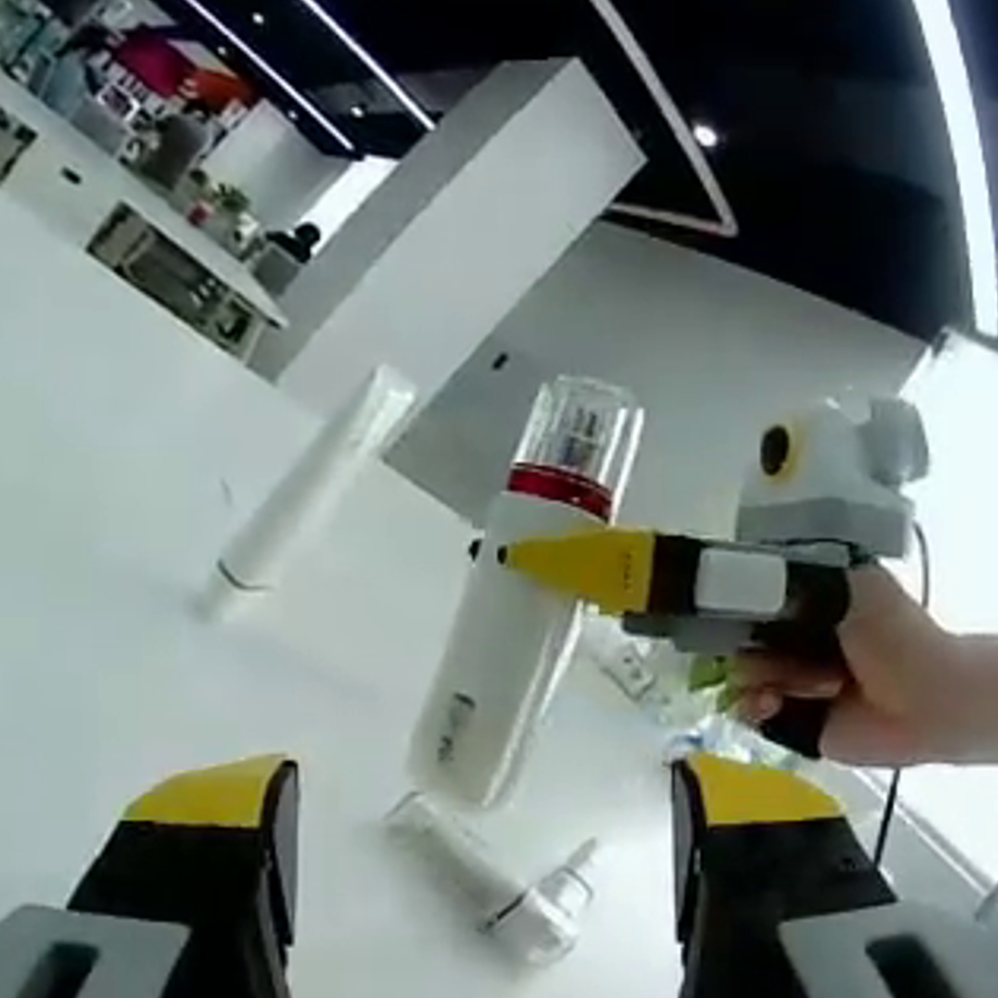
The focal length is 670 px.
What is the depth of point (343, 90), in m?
4.965
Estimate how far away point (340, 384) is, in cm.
291.3
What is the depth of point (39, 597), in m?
0.265
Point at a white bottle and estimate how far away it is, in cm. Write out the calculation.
Location: (514, 635)
Endpoints: (474, 573), (582, 609)
Size in pixels = √((582 − 474)² + (609 − 573)²) = 114 px
Actual size ≈ 4.0 cm
Depth = focal length × actual size ÷ size in pixels = 670 × 4.0 ÷ 114 = 23.5 cm
